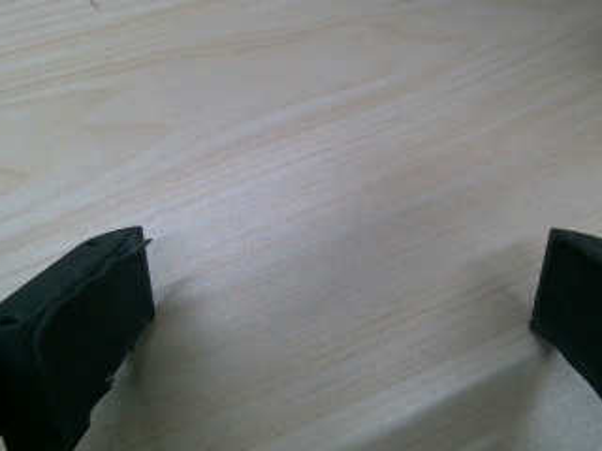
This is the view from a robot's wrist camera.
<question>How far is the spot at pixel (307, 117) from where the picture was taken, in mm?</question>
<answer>roughly 125 millimeters</answer>
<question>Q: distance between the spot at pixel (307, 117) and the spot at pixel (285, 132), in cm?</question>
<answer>roughly 0.9 centimeters</answer>
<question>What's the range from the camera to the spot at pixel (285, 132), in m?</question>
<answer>roughly 0.122 meters</answer>
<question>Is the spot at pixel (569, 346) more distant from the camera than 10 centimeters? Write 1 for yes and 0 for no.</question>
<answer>0</answer>
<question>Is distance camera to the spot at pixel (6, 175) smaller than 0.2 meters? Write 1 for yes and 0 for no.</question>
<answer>1</answer>
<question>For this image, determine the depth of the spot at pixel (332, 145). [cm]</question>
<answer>roughly 12.0 centimeters</answer>
